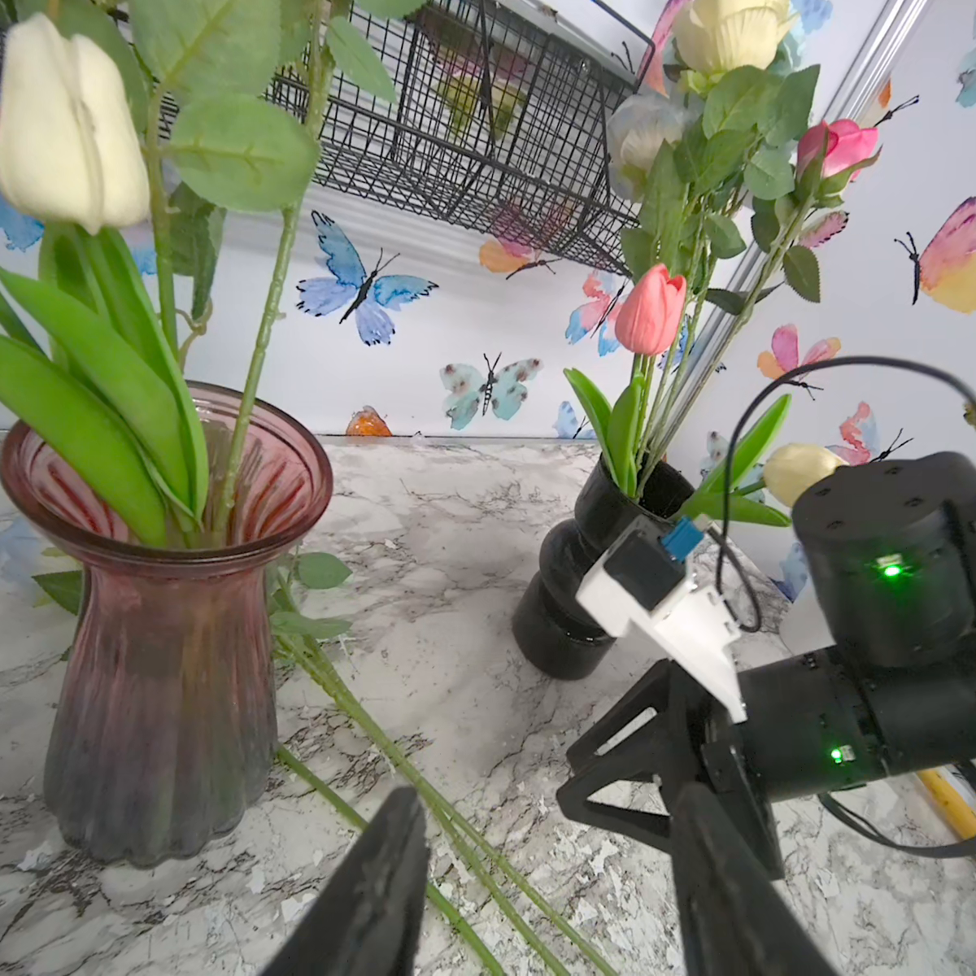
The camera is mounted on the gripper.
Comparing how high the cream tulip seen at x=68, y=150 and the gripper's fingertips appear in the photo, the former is higher.
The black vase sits 37 centimeters from the gripper's fingertips.
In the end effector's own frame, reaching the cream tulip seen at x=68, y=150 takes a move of 12 centimeters to the left, 10 centimeters up and 10 centimeters forward.
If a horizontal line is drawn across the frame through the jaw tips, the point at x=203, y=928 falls below it.
